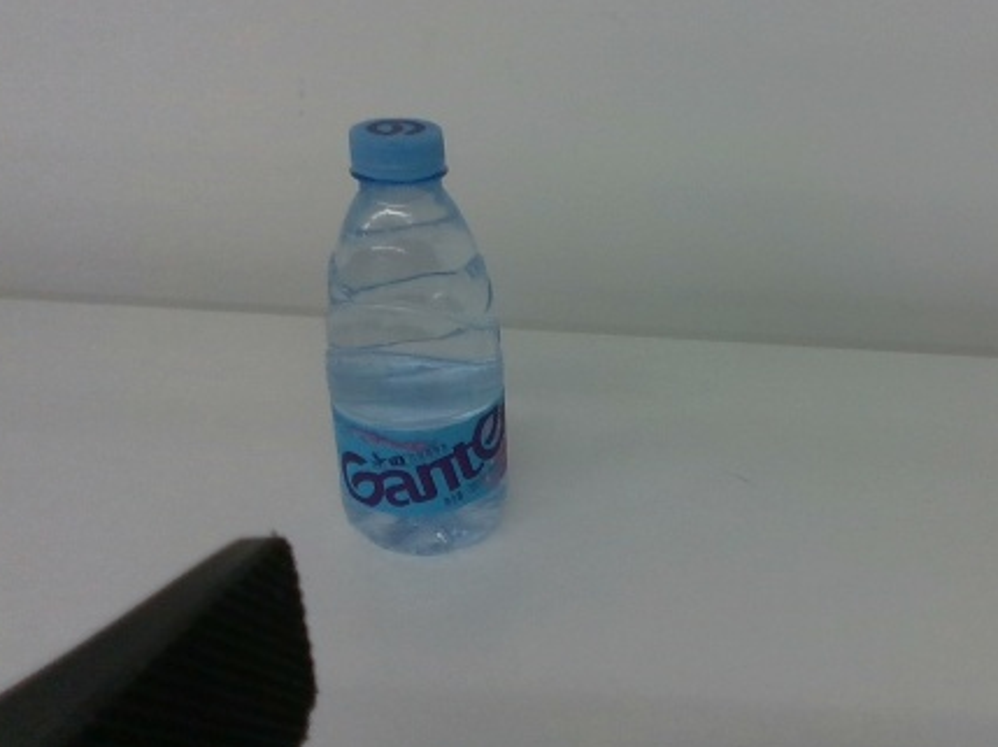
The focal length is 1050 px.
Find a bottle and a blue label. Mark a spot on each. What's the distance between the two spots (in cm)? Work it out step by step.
Bottle: pixel (410, 324), depth ≈ 38.8 cm
Blue label: pixel (417, 471), depth ≈ 40.7 cm
Gap in the image plane ≈ 5.6 cm
Depth gap = 40.7 − 38.8 = 1.9 cm
Total distance = √(gap in the image plane² + depth gap²) = √(5.6² + 1.9²) = 5.9 cm
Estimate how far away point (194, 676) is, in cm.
10.0
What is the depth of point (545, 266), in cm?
64.4
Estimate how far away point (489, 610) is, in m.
0.40
